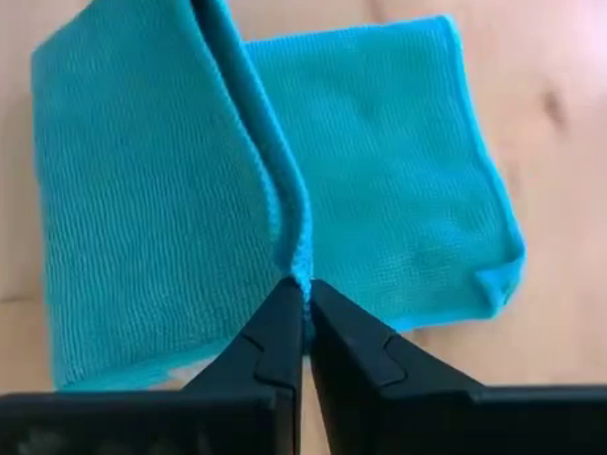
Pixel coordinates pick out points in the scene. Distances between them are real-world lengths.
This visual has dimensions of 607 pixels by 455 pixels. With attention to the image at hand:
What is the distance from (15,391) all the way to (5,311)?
0.03 meters

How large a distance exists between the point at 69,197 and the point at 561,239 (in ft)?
0.66

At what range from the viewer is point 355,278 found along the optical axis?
0.17 m

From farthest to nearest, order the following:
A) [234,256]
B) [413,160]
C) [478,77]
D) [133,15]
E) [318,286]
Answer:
1. [478,77]
2. [413,160]
3. [133,15]
4. [234,256]
5. [318,286]

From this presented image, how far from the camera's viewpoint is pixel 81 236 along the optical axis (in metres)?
0.14

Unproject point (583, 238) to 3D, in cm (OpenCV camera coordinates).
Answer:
(12.0, 0.4, 19.2)

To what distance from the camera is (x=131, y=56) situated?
0.15 m

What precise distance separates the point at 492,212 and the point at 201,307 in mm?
120

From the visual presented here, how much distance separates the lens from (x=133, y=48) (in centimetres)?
15.0

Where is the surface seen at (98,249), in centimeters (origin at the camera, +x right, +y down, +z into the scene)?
(-7.0, 0.8, 14.1)

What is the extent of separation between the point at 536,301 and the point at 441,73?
104 mm

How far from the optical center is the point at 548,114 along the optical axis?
0.20 meters

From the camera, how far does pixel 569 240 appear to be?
192mm

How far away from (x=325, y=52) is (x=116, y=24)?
3.36 inches

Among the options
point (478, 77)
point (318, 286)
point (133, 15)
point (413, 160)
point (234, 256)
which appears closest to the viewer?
point (318, 286)

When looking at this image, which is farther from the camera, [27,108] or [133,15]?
[27,108]

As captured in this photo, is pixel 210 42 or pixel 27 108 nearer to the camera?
pixel 210 42

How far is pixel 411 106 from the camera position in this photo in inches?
7.29

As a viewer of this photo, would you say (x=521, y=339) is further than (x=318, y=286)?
Yes

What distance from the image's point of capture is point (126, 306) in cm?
13.6

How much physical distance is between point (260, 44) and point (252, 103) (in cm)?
6.0

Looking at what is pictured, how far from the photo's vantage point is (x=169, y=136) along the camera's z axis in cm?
14.3

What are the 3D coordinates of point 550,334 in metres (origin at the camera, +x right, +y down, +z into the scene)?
(0.101, 0.044, 0.182)
